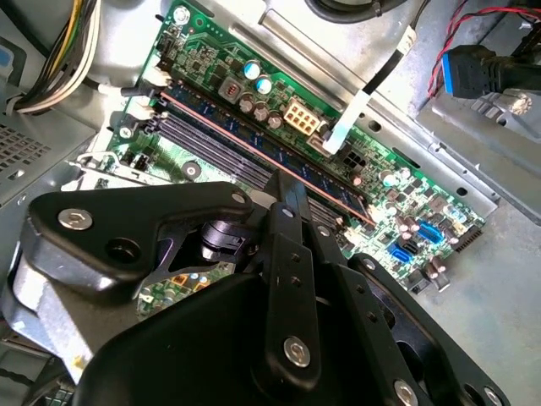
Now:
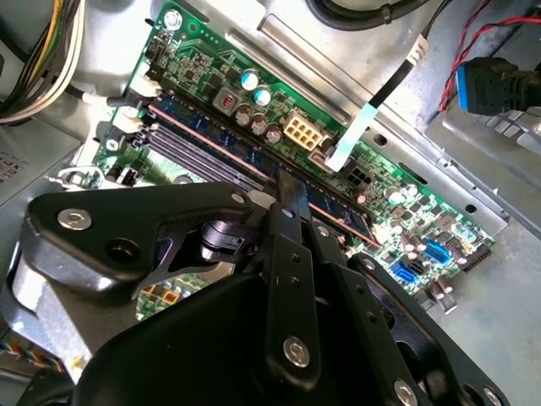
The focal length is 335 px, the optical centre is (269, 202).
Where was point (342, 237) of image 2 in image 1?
[340, 218]
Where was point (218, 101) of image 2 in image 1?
[223, 90]
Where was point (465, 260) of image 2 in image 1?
[457, 240]
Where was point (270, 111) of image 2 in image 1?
[271, 99]
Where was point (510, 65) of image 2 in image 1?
[488, 51]
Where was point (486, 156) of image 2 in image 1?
[470, 136]
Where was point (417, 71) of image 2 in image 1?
[407, 60]
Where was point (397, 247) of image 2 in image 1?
[393, 228]
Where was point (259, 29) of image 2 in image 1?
[260, 23]
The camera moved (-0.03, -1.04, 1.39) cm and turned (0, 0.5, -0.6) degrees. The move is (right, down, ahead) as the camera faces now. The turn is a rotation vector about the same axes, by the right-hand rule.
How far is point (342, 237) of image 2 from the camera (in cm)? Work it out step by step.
Same point in image 1: (340, 218)
Lens distortion: small
Corrected for the turn = (340, 218) rotated by (0, -0.5, 0.6) degrees = (337, 219)
Shift in y = 219 - 237 = -18 px
Pixels from centre = 219 - 202 = 17 px
Depth = (focal length * move down - pixels from centre * move ahead) / shift = (335 * (-1.04) - 17 * 1.39) / (-18) = (-348.4 - 23.63) / (-18) = -372.03 / (-18) = 20.7 cm
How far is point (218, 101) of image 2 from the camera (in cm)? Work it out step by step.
Same point in image 1: (223, 90)
Lens distortion: small
Corrected for the turn = (223, 90) rotated by (0, -0.5, 0.6) degrees = (221, 89)
Shift in y = 89 - 101 = -12 px
Pixels from centre = 89 - 202 = -113 px
Depth = (focal length * move down - pixels from centre * move ahead) / shift = (335 * (-1.04) - (-113) * 1.39) / (-12) = (-348.4 - (-157.07)) / (-12) = -191.33 / (-12) = 15.9 cm
